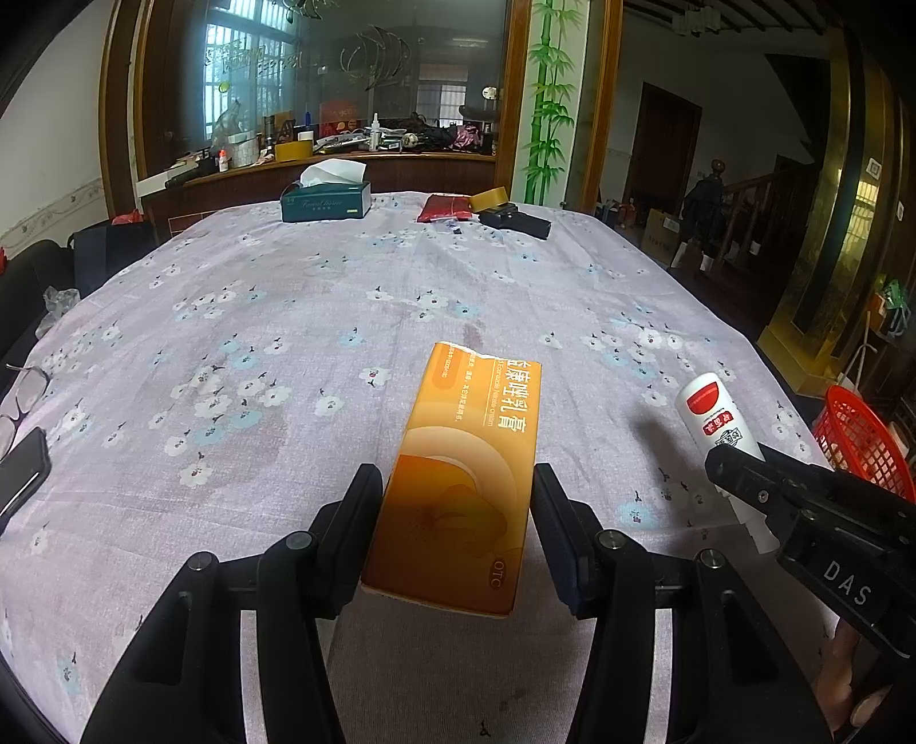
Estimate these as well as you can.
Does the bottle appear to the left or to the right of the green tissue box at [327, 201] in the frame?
right
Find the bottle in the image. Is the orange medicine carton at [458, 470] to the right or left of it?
left
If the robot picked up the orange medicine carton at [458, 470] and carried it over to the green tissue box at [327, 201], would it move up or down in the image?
up
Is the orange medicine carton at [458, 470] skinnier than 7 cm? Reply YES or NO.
YES
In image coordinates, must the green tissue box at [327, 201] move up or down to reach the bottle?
down
